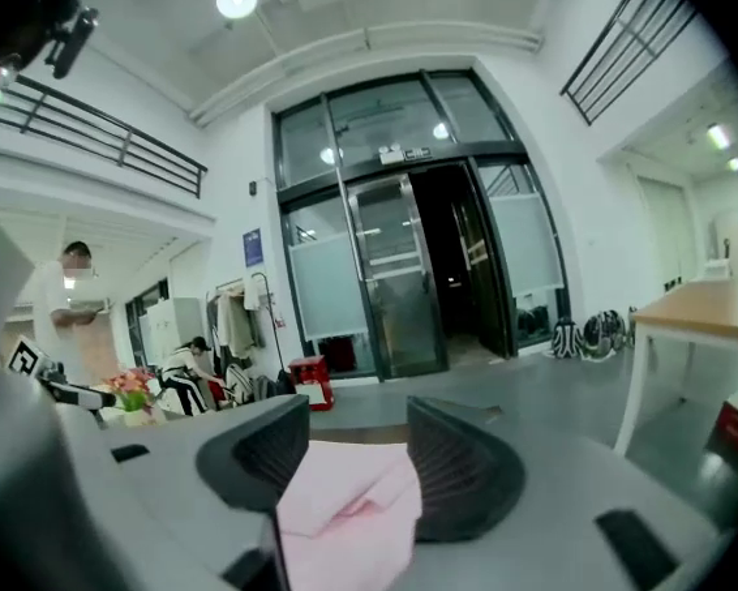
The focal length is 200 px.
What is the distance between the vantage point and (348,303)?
240.2cm

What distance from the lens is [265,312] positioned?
85.49 inches

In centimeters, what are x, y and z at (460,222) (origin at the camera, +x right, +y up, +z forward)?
(130.7, 103.7, 259.5)

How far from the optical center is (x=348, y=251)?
2.39 metres

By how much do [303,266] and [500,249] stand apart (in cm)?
242.2

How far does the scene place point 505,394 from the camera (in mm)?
1388

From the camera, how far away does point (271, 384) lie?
1700 mm

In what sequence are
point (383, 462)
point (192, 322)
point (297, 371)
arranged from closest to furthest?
point (383, 462) < point (297, 371) < point (192, 322)

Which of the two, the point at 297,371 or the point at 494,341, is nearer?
the point at 297,371

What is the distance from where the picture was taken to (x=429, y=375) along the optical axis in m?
2.17

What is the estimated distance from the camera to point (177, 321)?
1.98 m

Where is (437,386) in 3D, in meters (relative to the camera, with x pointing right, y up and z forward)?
(0.712, -0.931, 1.859)

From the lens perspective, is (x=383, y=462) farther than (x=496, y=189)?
No

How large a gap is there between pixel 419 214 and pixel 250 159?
2.47 meters

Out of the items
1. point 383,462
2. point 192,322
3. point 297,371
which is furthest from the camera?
point 192,322

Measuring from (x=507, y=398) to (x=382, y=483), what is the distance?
5.540 ft

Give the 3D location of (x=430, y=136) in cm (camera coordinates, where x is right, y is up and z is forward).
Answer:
(87.2, 218.5, 224.9)

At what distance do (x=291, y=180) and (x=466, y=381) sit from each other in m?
3.44

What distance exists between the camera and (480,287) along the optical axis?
2472mm

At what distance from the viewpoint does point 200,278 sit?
2.39 m

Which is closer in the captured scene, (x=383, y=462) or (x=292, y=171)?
(x=383, y=462)

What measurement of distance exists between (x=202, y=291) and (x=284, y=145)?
2647mm

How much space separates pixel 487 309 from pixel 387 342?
1.38 meters
